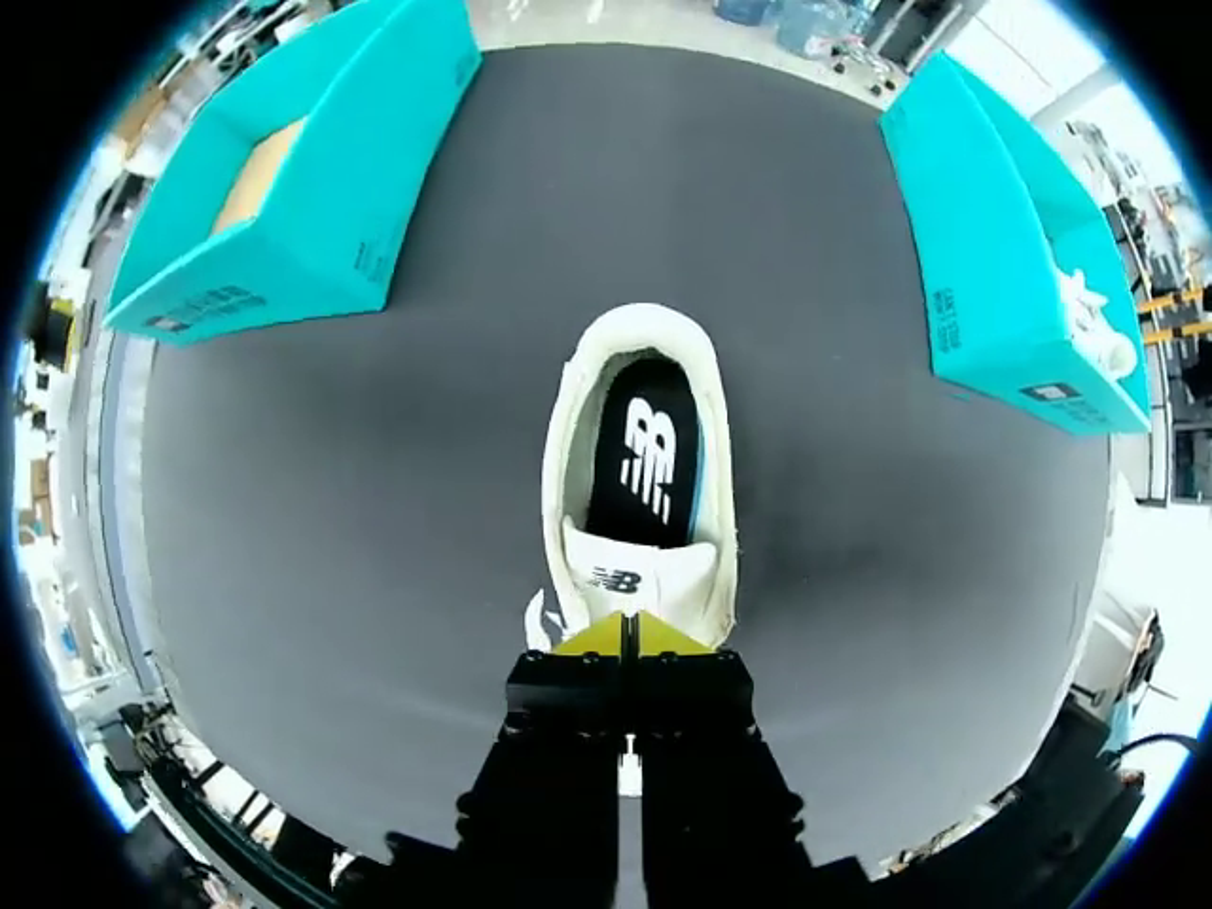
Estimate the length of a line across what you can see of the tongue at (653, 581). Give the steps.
Real span ≈ 5.1 cm
Edges: (569, 566), (708, 591)
Apparent span = √((708 − 569)² + (591 − 566)²) = 141 px
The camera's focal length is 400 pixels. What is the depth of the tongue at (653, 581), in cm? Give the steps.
Distance = focal length × real span ÷ apparent span = 400 × 5.1 ÷ 141 = 14.5 cm
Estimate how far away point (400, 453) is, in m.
0.231
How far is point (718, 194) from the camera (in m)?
0.236
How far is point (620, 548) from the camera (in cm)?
13.5
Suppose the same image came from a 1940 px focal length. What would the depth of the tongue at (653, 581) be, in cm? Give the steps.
Distance = focal length × real span ÷ apparent span = 1940 × 5.1 ÷ 141 = 70.2 cm
